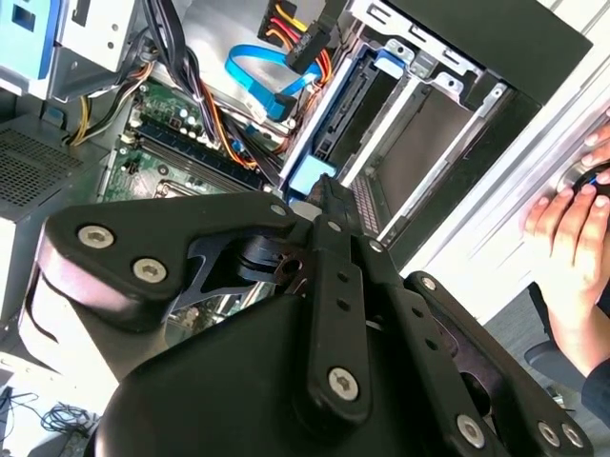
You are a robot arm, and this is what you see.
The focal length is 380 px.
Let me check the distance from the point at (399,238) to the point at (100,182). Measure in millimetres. 340 millimetres.
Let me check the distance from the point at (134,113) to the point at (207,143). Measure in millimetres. 78 millimetres.
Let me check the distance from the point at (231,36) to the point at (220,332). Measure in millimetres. 343 millimetres.
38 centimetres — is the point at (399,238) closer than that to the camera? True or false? True.
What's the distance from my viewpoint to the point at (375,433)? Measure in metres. 0.068 metres.
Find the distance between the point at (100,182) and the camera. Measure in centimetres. 41.8 centimetres.
